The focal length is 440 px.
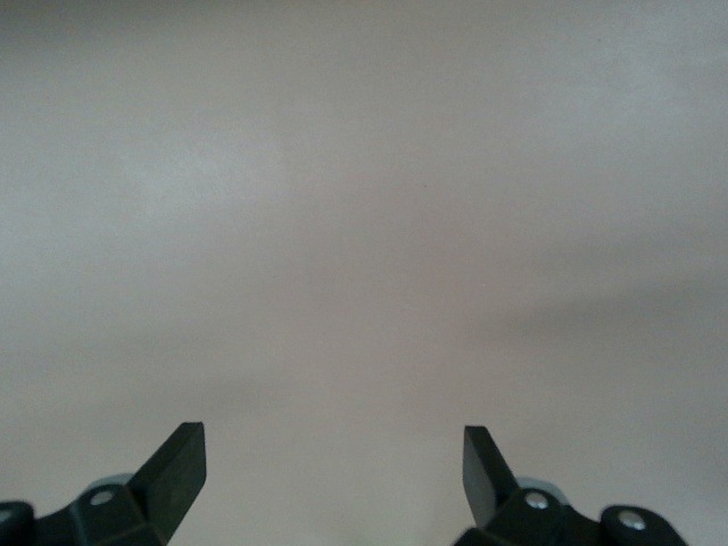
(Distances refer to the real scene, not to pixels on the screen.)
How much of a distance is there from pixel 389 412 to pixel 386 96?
0.39 m

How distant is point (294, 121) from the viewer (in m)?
0.51

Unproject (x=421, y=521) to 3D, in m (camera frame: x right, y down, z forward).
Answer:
(0.076, 0.345, 0.610)

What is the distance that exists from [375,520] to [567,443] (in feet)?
0.93

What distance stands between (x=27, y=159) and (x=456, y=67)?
53.7cm

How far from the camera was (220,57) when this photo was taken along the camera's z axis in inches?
19.90

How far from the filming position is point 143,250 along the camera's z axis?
562mm

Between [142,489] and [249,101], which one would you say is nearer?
[142,489]

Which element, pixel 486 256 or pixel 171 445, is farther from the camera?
pixel 486 256

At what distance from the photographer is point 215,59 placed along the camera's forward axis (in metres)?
0.51

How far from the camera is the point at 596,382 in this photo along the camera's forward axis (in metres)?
0.55

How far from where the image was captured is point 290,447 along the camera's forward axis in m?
0.60

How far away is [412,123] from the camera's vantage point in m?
0.50

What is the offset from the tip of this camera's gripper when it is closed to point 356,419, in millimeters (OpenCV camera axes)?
(-3, 133, 422)

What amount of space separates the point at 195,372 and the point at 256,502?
21.0 centimetres

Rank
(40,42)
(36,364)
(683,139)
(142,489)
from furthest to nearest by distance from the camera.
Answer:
1. (36,364)
2. (40,42)
3. (683,139)
4. (142,489)

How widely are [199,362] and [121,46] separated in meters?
0.40

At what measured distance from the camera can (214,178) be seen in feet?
1.75

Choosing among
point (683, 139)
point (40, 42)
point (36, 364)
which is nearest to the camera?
point (683, 139)

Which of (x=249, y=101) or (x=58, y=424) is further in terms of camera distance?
(x=58, y=424)

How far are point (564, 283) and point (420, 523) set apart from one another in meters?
0.38

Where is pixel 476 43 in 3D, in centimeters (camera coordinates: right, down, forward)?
(12.0, -25.4, 48.1)

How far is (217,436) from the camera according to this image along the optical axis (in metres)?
0.61

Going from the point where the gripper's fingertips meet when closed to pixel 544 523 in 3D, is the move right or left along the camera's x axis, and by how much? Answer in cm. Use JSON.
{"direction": "right", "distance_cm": 5.0}

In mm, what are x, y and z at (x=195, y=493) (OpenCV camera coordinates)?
(-55, 70, 141)

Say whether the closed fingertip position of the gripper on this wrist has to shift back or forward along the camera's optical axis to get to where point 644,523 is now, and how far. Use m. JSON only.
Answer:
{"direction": "back", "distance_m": 0.071}

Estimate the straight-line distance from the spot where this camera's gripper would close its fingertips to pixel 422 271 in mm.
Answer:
388
